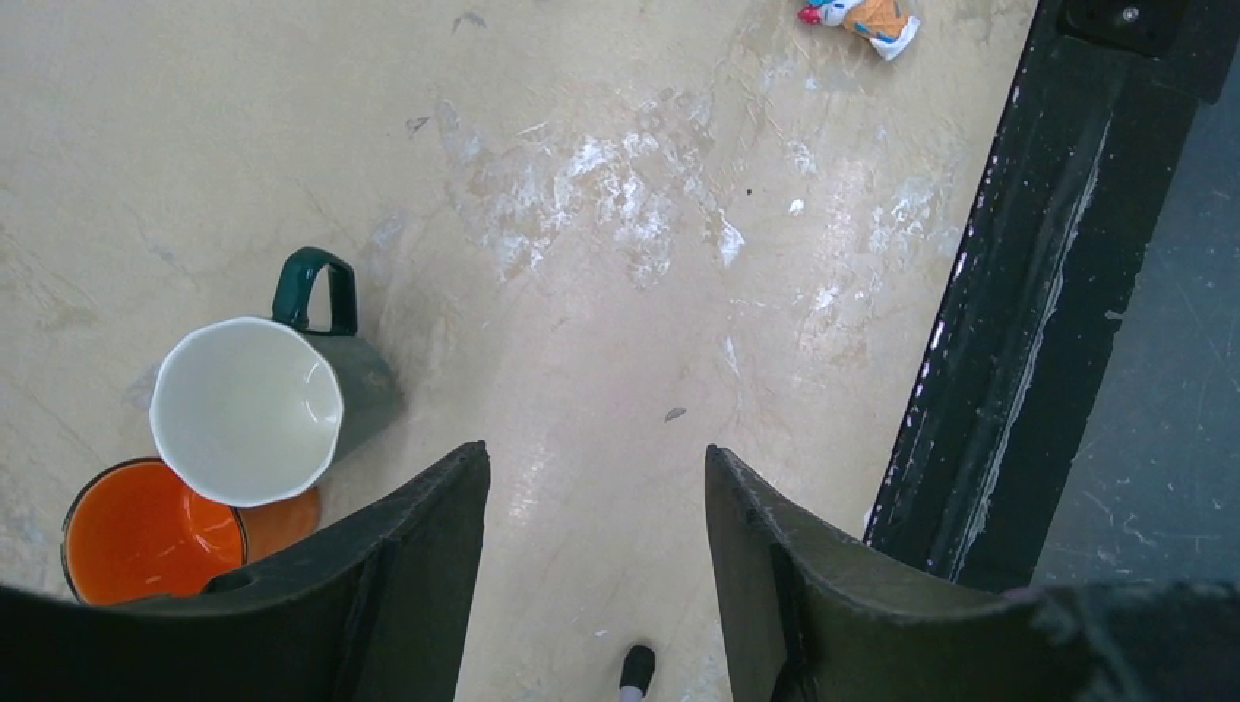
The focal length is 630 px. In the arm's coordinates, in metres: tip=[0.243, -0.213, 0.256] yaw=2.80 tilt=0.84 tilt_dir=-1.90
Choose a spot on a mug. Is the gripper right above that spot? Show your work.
Mug: at (277, 391)
Going straight down, the gripper lands at: (616, 395)
Error right in the picture ≈ -0.181 m
Error up in the picture ≈ 0.004 m
Picture right, in the arm's axes = (cos(yaw), sin(yaw)) = (cos(2.80), sin(2.80)) = (-0.942, 0.335)
Picture up, in the arm's axes = (-sin(yaw), cos(yaw)) = (-0.335, -0.942)
Move = error right × picture right + error up × picture up = -0.181 × (-0.942, 0.335) + 0.004 × (-0.335, -0.942) = (0.169, -0.064) m
New position = tip + move = (0.243, -0.213) + (0.169, -0.064) = (0.412, -0.277) m
Length of the move = √(0.169² + (-0.064)²) = 0.181 m
Lined up (within 0.02 m)? 0.181 ≥ 0.02, so no
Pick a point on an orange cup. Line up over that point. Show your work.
Orange cup: at (157, 540)
Going straight down, the gripper lands at: (616, 395)
Error right in the picture ≈ -0.254 m
Error up in the picture ≈ -0.081 m
Picture right, in the arm's axes = (cos(yaw), sin(yaw)) = (cos(2.80), sin(2.80)) = (-0.942, 0.335)
Picture up, in the arm's axes = (-sin(yaw), cos(yaw)) = (-0.335, -0.942)
Move = error right × picture right + error up × picture up = -0.254 × (-0.942, 0.335) + (-0.081) × (-0.335, -0.942) = (0.266, -0.009) m
New position = tip + move = (0.243, -0.213) + (0.266, -0.009) = (0.509, -0.222) m
Length of the move = √(0.266² + (-0.009)²) = 0.266 m
Lined up to begin with (within 0.02 m)? 0.266 ≥ 0.02, so no
